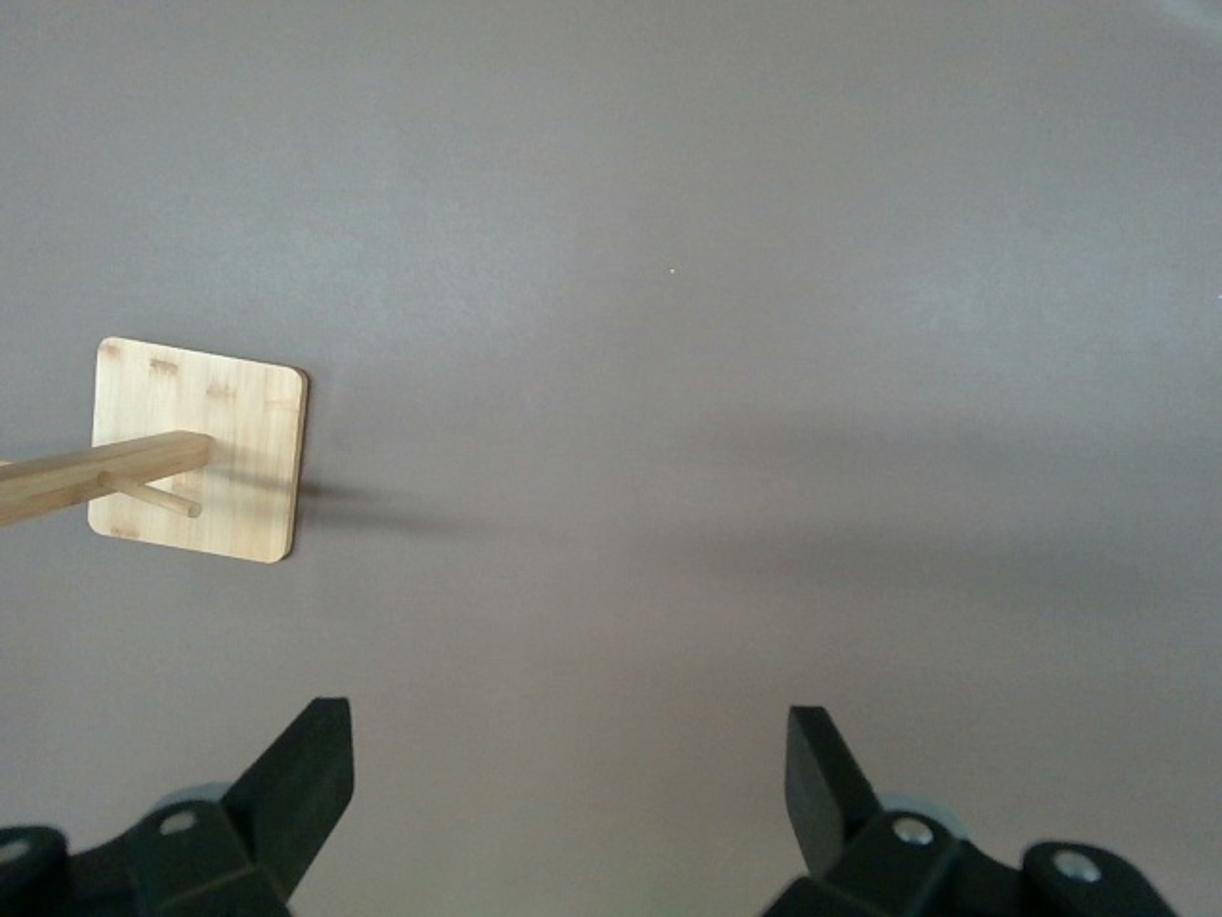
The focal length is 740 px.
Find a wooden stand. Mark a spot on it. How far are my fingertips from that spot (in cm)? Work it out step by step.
Where the fingertips would meet: at (570, 746), depth: about 16.4 cm
Wooden stand: at (210, 425), depth: about 58.4 cm
Forward = object depth - fingertip depth = 58.4 - 16.4 = 42.0 cm
Right of the fingertips: about -31.2 cm
Down from the fingertips: about -9.5 cm
Distance = sqrt(forward^2 + right^2 + down^2) = sqrt(42.0^2 + (-31.2)^2 + (-9.5)^2) = 53.2 cm
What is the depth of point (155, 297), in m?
0.577
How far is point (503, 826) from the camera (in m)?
0.649
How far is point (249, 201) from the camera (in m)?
0.567
